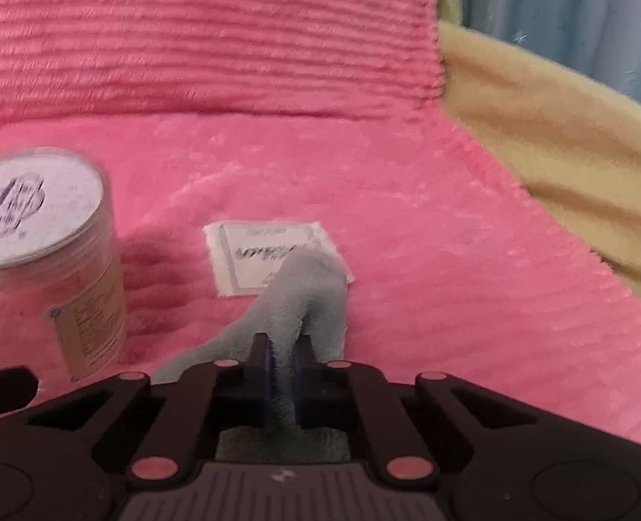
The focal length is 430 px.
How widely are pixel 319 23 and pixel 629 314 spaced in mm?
447

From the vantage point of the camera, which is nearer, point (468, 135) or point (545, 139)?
point (545, 139)

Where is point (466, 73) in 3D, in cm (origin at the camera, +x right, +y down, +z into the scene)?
(19.5, -24.1, 51.0)

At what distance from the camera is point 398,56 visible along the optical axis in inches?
20.65

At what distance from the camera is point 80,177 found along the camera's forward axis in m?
0.147

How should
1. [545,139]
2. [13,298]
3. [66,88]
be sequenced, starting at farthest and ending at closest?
[545,139], [66,88], [13,298]

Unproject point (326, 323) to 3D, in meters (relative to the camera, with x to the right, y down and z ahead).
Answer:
(0.002, 0.019, 0.128)

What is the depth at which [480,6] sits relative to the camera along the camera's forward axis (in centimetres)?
54.9

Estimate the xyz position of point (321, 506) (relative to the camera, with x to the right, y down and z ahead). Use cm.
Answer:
(0.1, 3.1, 4.9)

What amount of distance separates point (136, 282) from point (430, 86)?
1.586 feet

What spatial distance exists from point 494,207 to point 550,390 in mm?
202

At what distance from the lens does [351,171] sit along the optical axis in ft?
1.255

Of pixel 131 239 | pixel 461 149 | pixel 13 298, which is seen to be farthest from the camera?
pixel 461 149

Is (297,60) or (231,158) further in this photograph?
(297,60)

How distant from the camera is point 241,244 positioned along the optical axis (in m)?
0.275

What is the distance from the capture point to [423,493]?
5.3cm

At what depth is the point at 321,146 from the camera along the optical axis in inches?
16.52

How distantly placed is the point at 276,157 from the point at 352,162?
0.233 feet

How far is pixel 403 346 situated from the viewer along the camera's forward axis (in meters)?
0.220

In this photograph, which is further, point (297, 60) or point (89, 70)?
point (297, 60)

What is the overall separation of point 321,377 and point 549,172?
43.2 centimetres

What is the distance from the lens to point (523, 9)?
55.3cm

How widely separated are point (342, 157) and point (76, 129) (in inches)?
10.51
